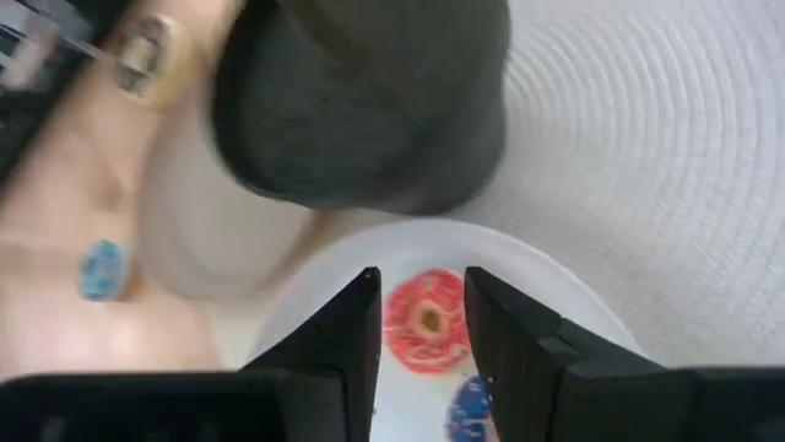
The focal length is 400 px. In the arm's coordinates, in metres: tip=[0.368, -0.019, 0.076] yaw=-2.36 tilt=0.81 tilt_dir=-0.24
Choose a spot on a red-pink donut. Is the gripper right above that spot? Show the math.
Red-pink donut: at (426, 333)
Where the gripper would land: (505, 310)
Error right in the image: about -0.030 m
Error up in the image: about -0.011 m
Image right, in the arm's axes = (cos(yaw), sin(yaw)) = (cos(-2.36), sin(-2.36)) = (-0.710, -0.704)
Image up, in the arm's axes = (-sin(yaw), cos(yaw)) = (0.704, -0.710)
Move = error right * image right + error up * image up = -0.030 * (-0.710, -0.704) + (-0.011) * (0.704, -0.710) = (0.014, 0.029) m
Goal = tip + move = (0.368, -0.019) + (0.014, 0.029) = (0.382, 0.010) m
Distance to move = sqrt(0.014^2 + 0.029^2) = 0.032 m
Lined up (within 0.02 m)? 0.032 >= 0.02, so no
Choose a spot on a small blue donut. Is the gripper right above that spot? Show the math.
Small blue donut: at (102, 270)
Where the gripper would land: (505, 310)
Error right in the image: about -0.305 m
Error up in the image: about 0.038 m
Image right, in the arm's axes = (cos(yaw), sin(yaw)) = (cos(-2.36), sin(-2.36)) = (-0.710, -0.704)
Image up, in the arm's axes = (-sin(yaw), cos(yaw)) = (0.704, -0.710)
Move = error right * image right + error up * image up = -0.305 * (-0.710, -0.704) + 0.038 * (0.704, -0.710) = (0.243, 0.188) m
Goal = tip + move = (0.368, -0.019) + (0.243, 0.188) = (0.611, 0.169) m
Distance to move = sqrt(0.243^2 + 0.188^2) = 0.307 m
Lined up (within 0.02 m)? 0.307 >= 0.02, so no
